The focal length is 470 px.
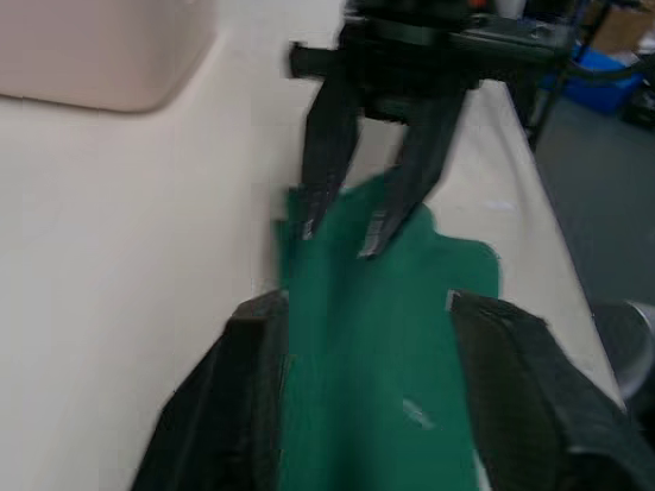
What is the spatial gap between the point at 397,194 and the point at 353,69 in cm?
5.9

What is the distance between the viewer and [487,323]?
0.260 feet

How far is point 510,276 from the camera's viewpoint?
0.225 metres

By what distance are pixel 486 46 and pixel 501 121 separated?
18.2cm

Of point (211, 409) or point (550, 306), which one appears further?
point (550, 306)

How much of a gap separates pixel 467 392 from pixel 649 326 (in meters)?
0.334

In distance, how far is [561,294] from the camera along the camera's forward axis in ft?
0.725

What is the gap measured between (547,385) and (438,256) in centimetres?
15.0

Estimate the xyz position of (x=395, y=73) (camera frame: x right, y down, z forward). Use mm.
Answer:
(25, -64, 175)

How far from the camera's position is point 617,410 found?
60 mm

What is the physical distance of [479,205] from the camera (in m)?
0.262

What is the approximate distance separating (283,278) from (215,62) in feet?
0.737

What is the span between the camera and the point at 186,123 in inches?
11.23

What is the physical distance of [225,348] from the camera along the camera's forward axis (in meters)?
0.071

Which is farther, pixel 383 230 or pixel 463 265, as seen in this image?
pixel 463 265

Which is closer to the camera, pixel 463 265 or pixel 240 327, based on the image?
pixel 240 327

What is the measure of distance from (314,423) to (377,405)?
2.2cm

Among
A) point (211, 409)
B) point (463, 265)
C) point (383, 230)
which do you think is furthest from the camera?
point (463, 265)

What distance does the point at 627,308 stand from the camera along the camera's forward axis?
1.172 feet

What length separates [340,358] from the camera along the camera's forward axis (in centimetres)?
16.7

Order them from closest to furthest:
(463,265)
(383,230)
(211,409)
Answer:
(211,409)
(383,230)
(463,265)

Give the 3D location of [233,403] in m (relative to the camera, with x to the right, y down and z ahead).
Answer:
(-0.013, 0.021, 0.062)

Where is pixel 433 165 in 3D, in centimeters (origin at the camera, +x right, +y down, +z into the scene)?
(3.4, -2.6, 15.4)
